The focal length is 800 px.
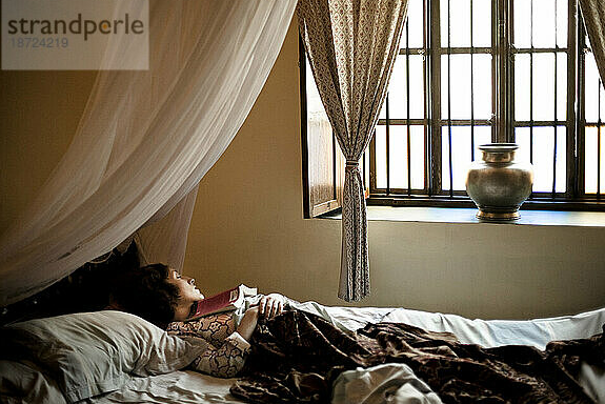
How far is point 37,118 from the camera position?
349 centimetres

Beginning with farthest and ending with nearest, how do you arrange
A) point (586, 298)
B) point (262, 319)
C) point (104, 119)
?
1. point (586, 298)
2. point (262, 319)
3. point (104, 119)

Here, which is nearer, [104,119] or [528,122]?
[104,119]

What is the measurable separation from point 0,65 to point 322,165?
5.37 feet

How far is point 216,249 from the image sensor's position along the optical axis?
14.1ft

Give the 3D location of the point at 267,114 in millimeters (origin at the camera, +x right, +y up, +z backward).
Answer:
(-179, 452, -4119)

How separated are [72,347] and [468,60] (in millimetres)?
2605

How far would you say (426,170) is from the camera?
4.32m

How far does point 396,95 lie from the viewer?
432 cm

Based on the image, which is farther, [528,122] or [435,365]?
[528,122]

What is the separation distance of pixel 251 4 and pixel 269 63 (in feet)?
1.36

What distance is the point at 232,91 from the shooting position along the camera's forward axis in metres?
2.62

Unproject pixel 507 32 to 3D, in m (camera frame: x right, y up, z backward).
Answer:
(1.04, 0.86, -4.05)

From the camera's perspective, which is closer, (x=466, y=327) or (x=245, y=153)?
(x=466, y=327)

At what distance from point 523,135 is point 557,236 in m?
0.65

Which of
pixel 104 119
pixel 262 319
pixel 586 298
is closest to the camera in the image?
pixel 104 119

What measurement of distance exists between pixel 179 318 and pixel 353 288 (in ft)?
3.47

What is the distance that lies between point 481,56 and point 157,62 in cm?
224

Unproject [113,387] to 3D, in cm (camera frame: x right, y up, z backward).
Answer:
(-59, -58, -249)

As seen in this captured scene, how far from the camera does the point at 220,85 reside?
2.43 m

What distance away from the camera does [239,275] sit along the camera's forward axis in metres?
4.27

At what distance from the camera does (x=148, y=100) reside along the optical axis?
2387 millimetres

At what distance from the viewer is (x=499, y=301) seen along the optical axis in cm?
386
